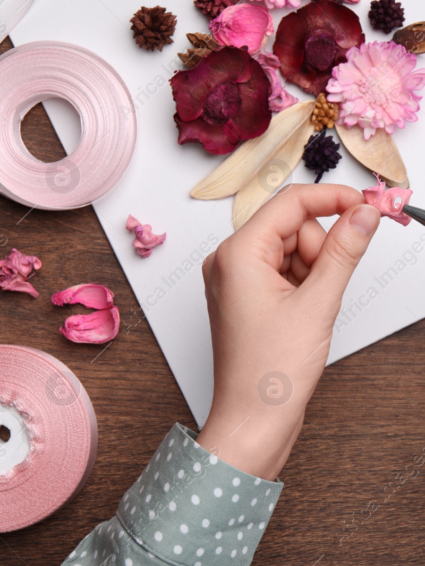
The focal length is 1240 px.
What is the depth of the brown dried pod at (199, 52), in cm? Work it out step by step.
Edges: (179, 58), (211, 35)
Actual span ≈ 1.9 cm
Apparent span = √((211 - 179)² + (58 - 35)²) = 39 px
Depth = focal length · actual span / apparent span = 1240 · 1.9 / 39 = 60.4 cm
